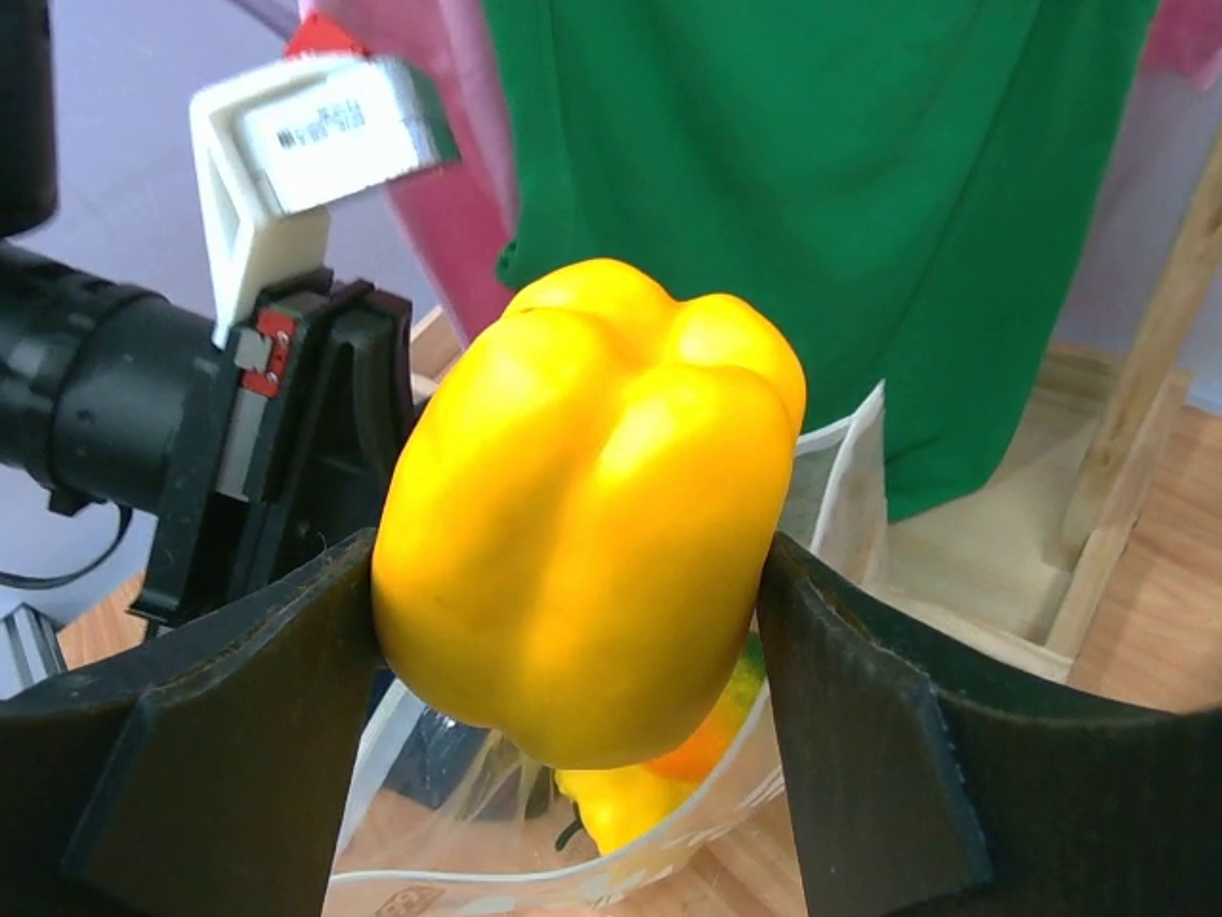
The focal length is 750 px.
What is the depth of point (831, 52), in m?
0.279
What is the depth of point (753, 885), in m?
0.391
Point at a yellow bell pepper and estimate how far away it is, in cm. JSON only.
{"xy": [594, 497], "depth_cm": 10.9}
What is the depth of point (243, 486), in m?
0.184
